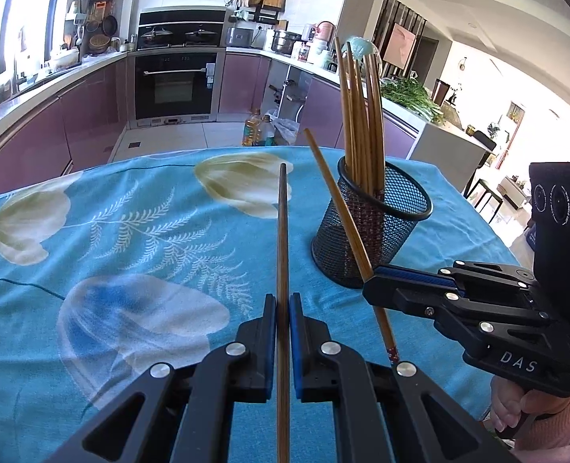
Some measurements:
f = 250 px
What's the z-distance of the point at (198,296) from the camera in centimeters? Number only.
18
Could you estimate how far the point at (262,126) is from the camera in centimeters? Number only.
172
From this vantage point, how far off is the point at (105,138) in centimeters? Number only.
126
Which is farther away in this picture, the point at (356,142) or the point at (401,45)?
point at (401,45)
